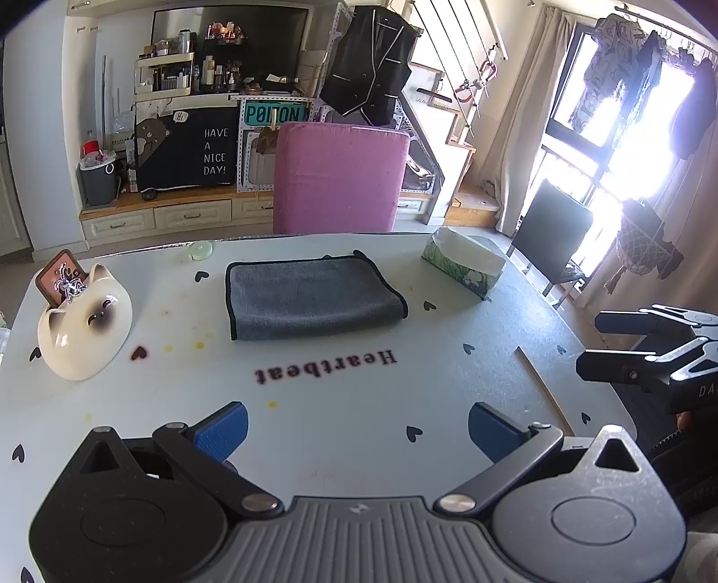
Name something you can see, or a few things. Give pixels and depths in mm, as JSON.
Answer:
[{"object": "white cat-face holder", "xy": [85, 331], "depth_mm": 342}, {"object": "small green round lid", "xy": [200, 250], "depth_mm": 600}, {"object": "pink chair", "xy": [339, 179], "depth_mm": 1691}, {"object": "tissue box", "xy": [466, 262], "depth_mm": 672}, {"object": "thin wooden stick", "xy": [542, 390], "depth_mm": 549}, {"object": "white table", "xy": [341, 403], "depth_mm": 459}]

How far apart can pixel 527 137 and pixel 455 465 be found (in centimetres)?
284.8

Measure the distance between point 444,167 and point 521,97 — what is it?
1091 mm

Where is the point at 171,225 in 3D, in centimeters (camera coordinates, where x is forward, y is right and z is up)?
(172.6, -112.1, 61.0)

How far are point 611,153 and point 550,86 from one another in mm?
735

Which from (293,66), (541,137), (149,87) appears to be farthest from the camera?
(541,137)

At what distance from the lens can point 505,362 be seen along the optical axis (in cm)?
58.1

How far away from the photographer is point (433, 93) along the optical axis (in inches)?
64.52

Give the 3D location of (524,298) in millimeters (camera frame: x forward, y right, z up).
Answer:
(744, 407, 70)

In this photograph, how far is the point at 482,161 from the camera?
268.4cm

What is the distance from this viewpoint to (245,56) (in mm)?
1407

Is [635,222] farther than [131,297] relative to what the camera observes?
Yes

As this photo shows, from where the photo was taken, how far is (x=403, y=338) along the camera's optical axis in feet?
1.865

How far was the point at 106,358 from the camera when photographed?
0.391m

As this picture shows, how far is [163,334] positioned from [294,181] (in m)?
1.352

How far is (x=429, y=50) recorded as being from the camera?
1409 millimetres

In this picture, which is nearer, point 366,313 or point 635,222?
point 366,313

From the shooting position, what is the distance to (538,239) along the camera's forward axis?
1.590 m
